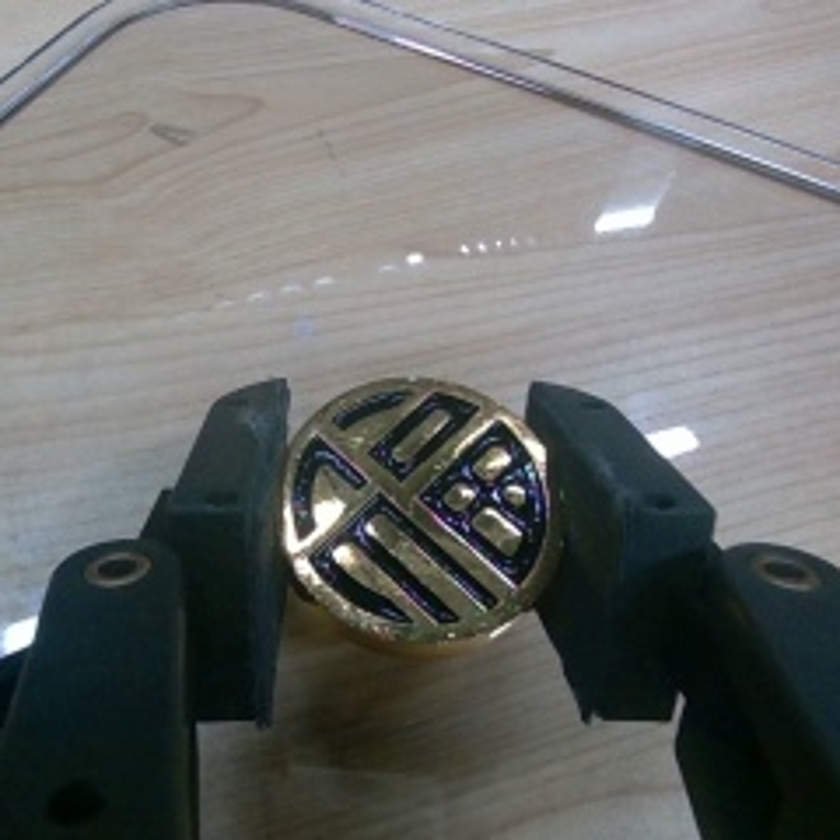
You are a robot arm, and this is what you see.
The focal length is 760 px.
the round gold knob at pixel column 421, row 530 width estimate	3.1cm.
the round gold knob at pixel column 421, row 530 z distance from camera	8.3cm.
